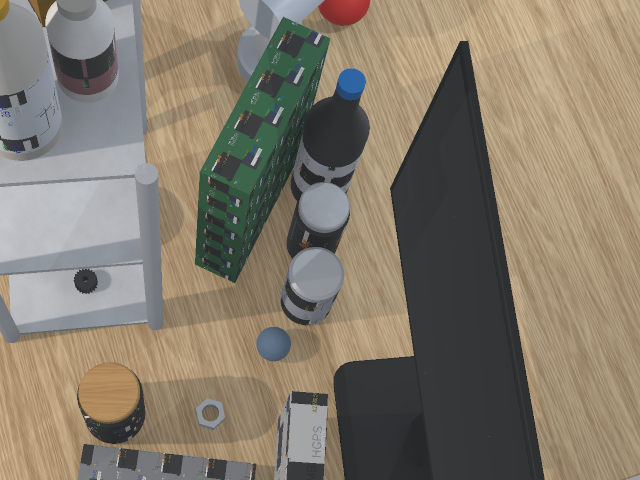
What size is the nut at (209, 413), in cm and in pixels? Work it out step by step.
Actual size ≈ 3.6 cm
Edge pixels: (196, 410), (224, 418)
Size in pixels = √((224 − 196)² + (418 − 410)²) = 29 px
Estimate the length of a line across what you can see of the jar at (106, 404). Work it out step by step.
Actual size ≈ 7.2 cm
Edge pixels: (82, 414), (142, 390)
Size in pixels = √((142 − 82)² + (414 − 390)²) = 65 px
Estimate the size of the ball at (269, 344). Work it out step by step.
Actual size ≈ 4.2 cm
Edge pixels: (256, 344), (290, 344)
Size in pixels = 290 − 256 = 34 px
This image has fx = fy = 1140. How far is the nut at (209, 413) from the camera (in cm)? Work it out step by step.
Distance from the camera = focal length × actual size / size in pixels = 1140 × 3.6 / 29 = 141.5 cm
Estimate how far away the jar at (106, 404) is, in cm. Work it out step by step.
Distance from the camera = focal length × actual size / size in pixels = 1140 × 7.2 / 65 = 126.3 cm
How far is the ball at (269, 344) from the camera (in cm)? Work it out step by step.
Distance from the camera = focal length × actual size / size in pixels = 1140 × 4.2 / 34 = 140.8 cm
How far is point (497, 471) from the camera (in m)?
1.030
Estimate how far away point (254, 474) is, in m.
1.352
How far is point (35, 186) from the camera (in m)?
1.206
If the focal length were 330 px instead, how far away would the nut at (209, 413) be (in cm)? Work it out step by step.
Distance from the camera = focal length × actual size / size in pixels = 330 × 3.6 / 29 = 41.0 cm
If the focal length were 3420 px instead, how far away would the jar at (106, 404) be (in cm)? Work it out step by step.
Distance from the camera = focal length × actual size / size in pixels = 3420 × 7.2 / 65 = 378.8 cm
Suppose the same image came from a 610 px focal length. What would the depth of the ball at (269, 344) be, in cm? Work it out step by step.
Distance from the camera = focal length × actual size / size in pixels = 610 × 4.2 / 34 = 75.4 cm
